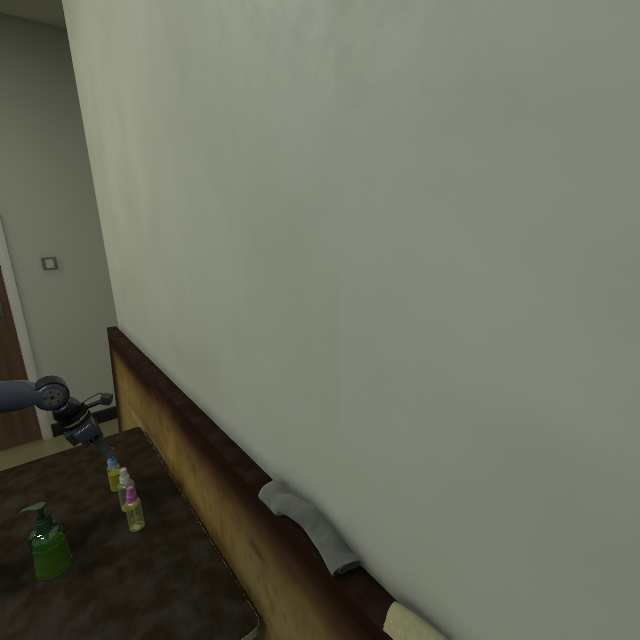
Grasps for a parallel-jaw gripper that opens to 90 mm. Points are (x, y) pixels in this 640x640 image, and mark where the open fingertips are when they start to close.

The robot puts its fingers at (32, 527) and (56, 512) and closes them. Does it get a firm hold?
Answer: Yes

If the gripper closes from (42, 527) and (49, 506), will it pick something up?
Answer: Yes

